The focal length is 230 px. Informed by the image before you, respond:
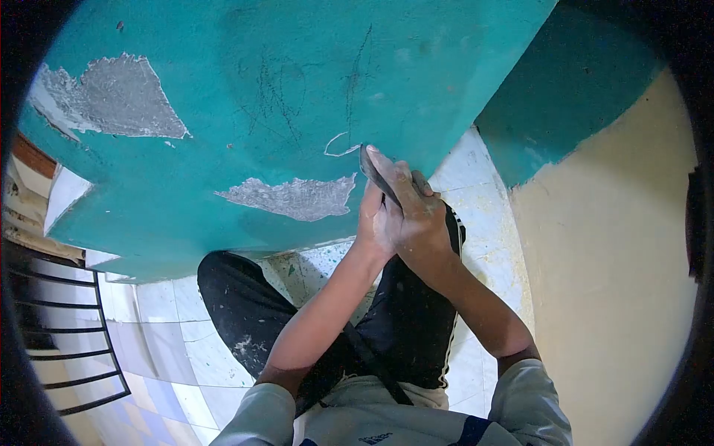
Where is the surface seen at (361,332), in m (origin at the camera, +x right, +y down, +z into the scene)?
(0.014, 0.215, 0.424)

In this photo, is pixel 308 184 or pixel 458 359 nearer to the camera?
pixel 308 184

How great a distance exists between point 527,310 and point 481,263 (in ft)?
1.190

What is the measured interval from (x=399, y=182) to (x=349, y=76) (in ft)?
0.350

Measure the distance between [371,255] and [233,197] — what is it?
193mm

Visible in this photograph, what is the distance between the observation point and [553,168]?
1.907 feet

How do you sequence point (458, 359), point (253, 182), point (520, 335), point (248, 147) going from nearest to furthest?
point (248, 147) → point (253, 182) → point (520, 335) → point (458, 359)

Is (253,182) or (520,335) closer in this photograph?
(253,182)

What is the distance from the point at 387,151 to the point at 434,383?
17.73 inches

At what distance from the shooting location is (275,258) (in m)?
0.797

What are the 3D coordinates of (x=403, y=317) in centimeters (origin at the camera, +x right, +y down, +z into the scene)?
(9.4, 17.7, 40.6)

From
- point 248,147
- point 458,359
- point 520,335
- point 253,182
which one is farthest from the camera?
point 458,359

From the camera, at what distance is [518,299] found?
2.548 ft

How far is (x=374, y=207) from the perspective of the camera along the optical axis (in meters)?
0.263

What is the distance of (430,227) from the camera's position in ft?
0.734

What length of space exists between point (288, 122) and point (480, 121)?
110.6 centimetres

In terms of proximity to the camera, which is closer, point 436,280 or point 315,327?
point 436,280

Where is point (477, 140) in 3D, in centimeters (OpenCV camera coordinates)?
(59.4, -40.8, 94.1)

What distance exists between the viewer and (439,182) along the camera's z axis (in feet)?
2.948

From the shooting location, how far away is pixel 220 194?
237mm

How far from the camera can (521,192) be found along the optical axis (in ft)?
2.591

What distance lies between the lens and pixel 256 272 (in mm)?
523

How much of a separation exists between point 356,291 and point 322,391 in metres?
0.256
